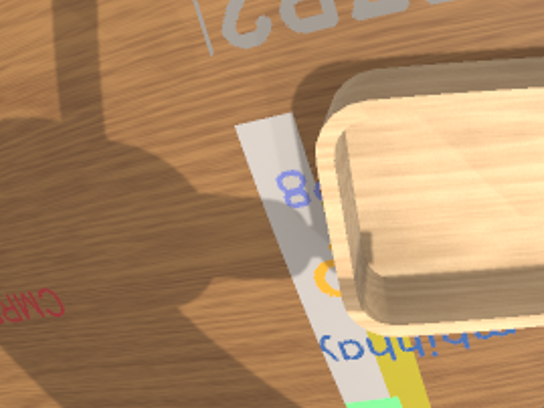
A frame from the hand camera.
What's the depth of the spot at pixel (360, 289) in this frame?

193 mm.

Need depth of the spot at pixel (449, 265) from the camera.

203 mm.

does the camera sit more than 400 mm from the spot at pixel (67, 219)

No.

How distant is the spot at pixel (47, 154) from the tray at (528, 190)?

170 mm.

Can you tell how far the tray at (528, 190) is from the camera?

183 mm.

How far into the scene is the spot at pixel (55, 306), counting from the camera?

259 mm.

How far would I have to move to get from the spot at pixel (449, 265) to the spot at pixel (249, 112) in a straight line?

85 mm.

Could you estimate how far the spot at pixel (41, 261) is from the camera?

247 mm.

